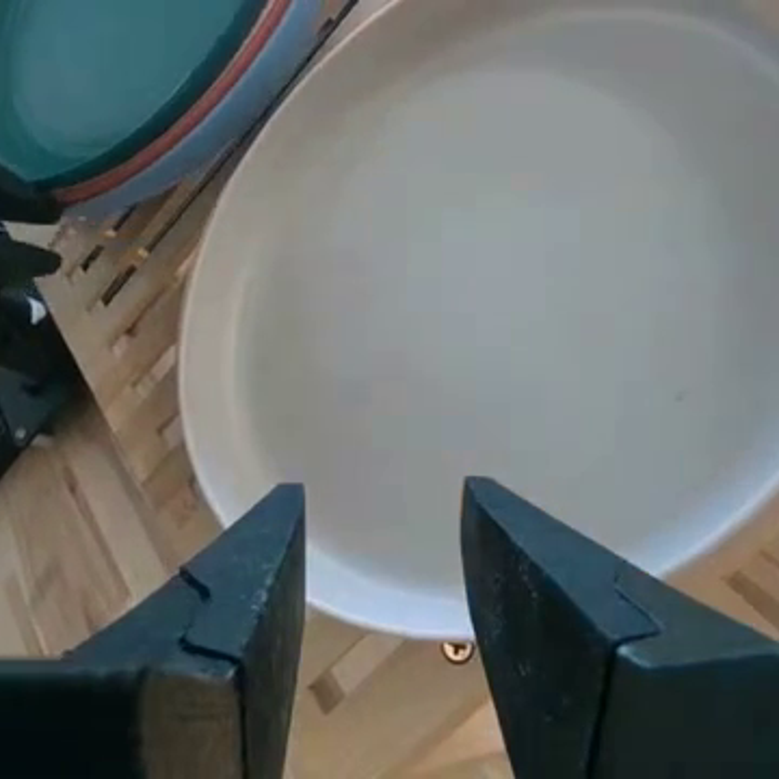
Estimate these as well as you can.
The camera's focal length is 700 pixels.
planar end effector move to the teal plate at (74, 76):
Left by 4.6in and up by 3.0in.
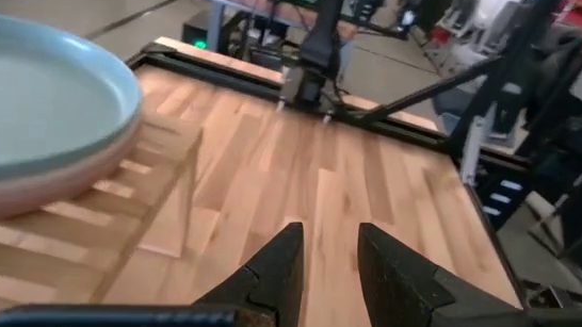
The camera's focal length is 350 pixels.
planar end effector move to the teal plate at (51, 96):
Left by 7.8in and up by 1.0in.
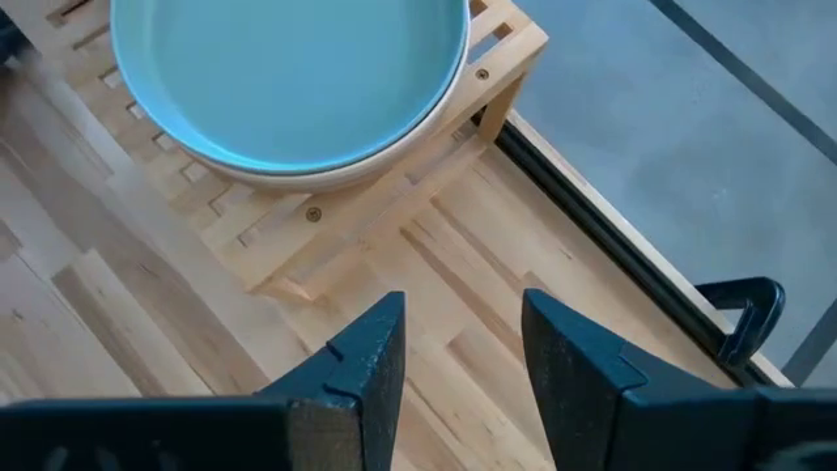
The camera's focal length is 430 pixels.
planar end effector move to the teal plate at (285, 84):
Left by 3.6in and up by 2.1in.
